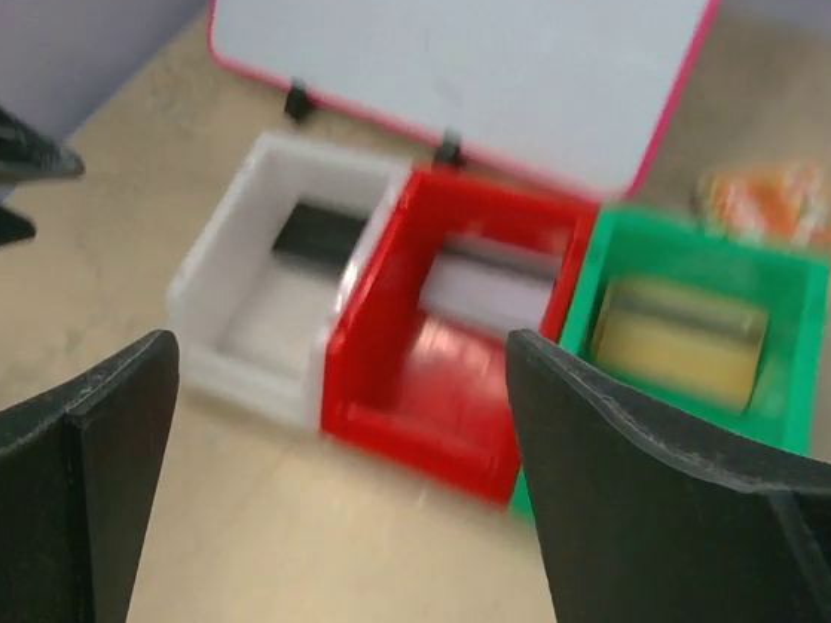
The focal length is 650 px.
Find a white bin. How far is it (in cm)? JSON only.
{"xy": [254, 310], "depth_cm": 49.9}
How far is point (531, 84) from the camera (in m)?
0.446
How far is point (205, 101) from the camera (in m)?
0.629
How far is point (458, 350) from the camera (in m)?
0.439
